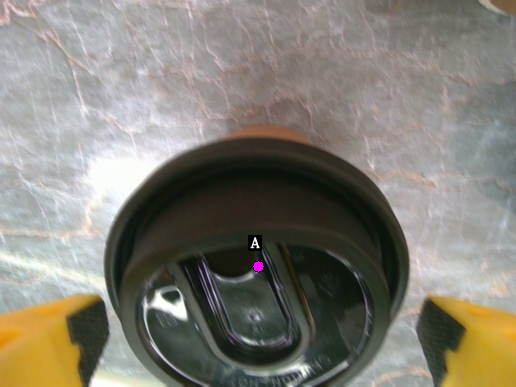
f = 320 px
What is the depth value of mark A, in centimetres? About 8 centimetres from the camera.
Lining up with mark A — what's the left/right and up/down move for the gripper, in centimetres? 0 centimetres to the left and 2 centimetres up.
